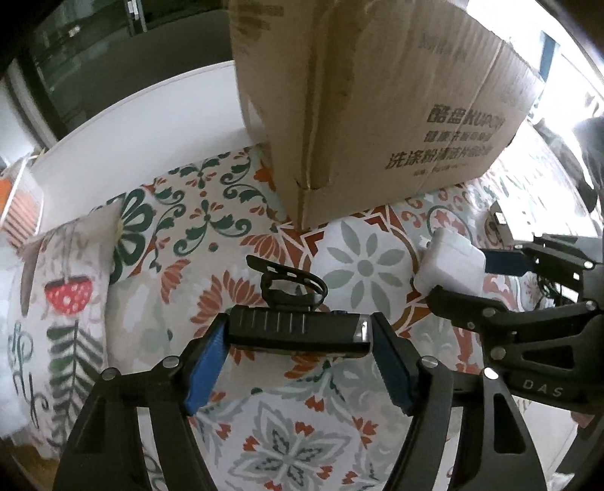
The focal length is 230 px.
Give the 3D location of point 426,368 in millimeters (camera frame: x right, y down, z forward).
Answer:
(44, 39, 65)

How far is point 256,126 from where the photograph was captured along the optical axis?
0.150 metres

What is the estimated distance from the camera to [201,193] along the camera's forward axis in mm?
170

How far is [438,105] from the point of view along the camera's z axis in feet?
0.266

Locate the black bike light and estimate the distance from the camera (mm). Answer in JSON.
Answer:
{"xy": [295, 329], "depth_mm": 102}

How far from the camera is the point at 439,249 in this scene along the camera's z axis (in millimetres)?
124

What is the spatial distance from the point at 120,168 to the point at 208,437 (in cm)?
26.4

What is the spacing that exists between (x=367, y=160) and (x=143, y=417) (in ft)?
0.694

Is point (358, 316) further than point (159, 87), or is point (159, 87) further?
point (159, 87)

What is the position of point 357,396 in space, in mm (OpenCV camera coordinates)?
(35, 84, 119)

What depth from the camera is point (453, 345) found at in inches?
5.17

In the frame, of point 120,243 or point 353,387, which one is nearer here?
point 353,387

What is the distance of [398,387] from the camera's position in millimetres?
69

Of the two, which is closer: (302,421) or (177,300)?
(302,421)

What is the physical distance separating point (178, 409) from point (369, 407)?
0.113m

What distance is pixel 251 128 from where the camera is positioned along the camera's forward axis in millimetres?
172

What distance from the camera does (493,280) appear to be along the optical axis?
0.500ft

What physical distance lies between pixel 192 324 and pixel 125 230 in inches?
4.11
